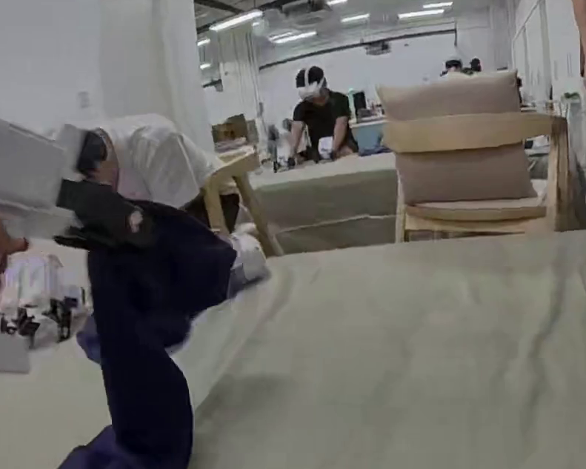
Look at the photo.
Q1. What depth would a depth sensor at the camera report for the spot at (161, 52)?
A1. Approx. 3.41 m

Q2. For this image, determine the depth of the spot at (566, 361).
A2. Approx. 0.35 m

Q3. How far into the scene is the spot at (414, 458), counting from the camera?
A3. Approx. 0.30 m

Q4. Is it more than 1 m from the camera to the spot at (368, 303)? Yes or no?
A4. No

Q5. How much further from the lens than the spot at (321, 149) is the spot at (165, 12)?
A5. Approx. 0.53 m

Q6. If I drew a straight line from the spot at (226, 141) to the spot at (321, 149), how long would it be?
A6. Approx. 4.20 m

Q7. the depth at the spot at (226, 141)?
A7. Approx. 6.78 m

